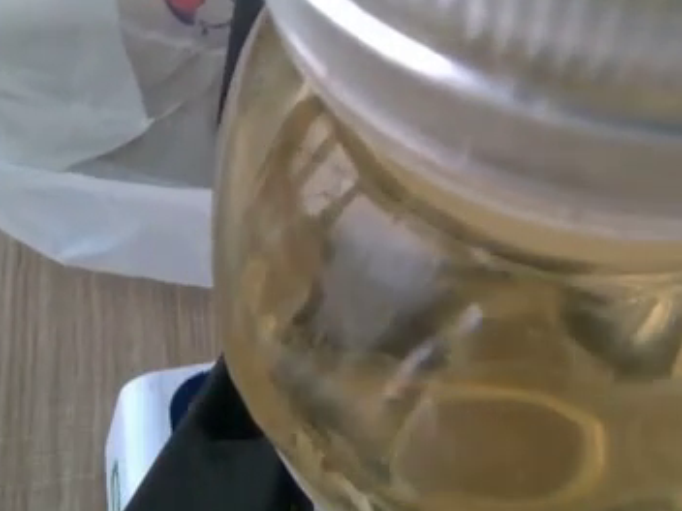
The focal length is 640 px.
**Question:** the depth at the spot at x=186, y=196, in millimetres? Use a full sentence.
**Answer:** By my estimate, the spot at x=186, y=196 is 229 millimeters from the camera.

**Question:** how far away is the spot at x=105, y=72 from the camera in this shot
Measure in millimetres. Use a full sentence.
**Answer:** Measured from the camera, the spot at x=105, y=72 is 325 millimeters away.

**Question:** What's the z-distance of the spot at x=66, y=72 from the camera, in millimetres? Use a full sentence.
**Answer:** The distance from the camera to the spot at x=66, y=72 is 315 millimeters.

